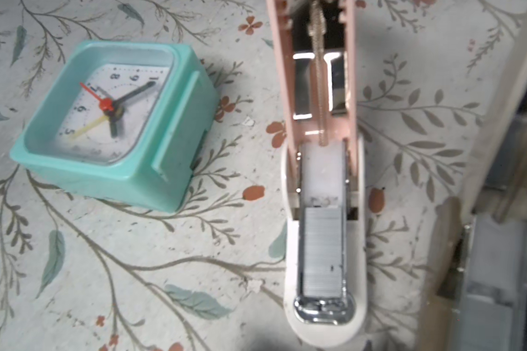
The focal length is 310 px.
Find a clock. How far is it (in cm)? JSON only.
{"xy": [111, 139], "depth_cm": 12.2}
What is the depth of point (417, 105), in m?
0.13
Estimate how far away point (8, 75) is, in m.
0.19
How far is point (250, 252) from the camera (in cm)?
11.9
